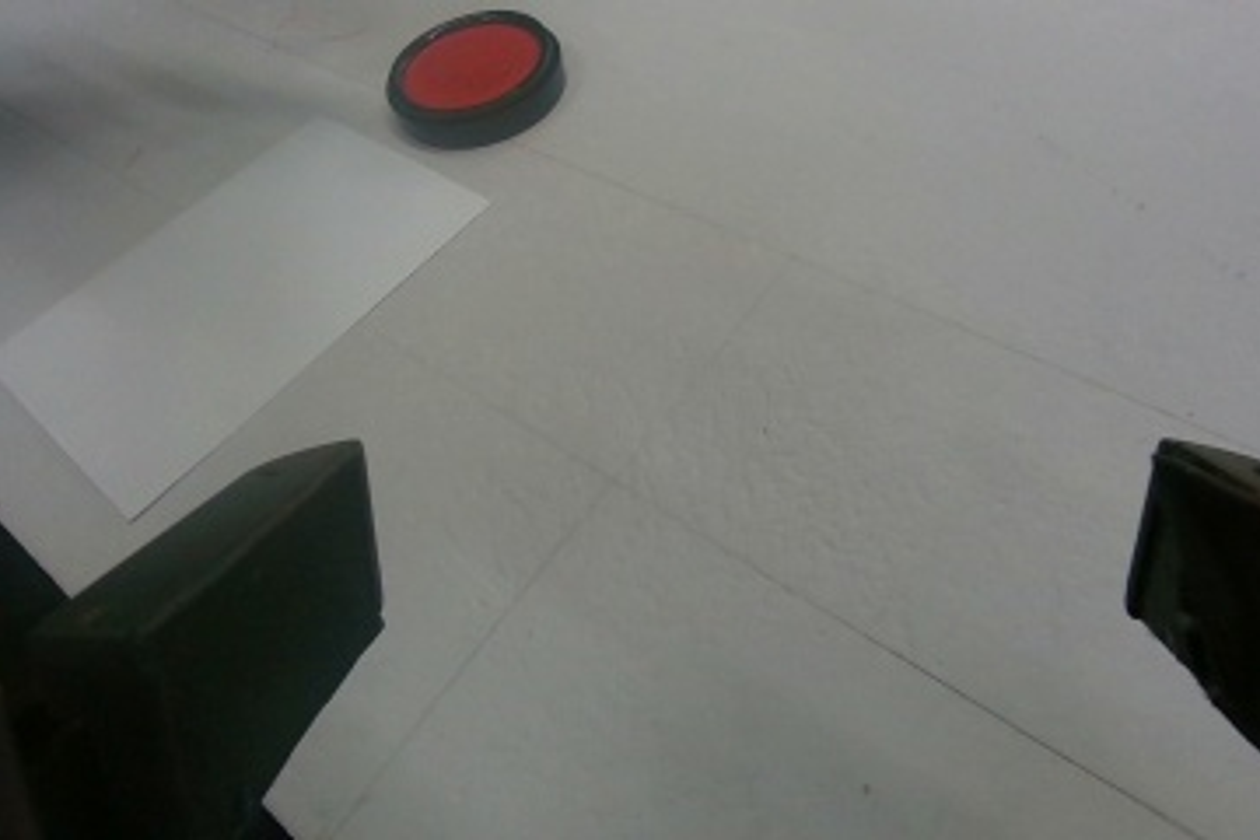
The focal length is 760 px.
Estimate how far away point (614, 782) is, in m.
0.17
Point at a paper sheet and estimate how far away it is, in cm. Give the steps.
Position in the image: (169, 348)
Edges: (58, 440), (387, 151)
Size in pixels = √((387 − 58)² + (440 − 151)²) = 438 px
Real size ≈ 14.7 cm
Depth = focal length × real size / size in pixels = 760 × 14.7 / 438 = 25.5 cm
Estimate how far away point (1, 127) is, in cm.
32.9
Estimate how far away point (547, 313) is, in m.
0.24
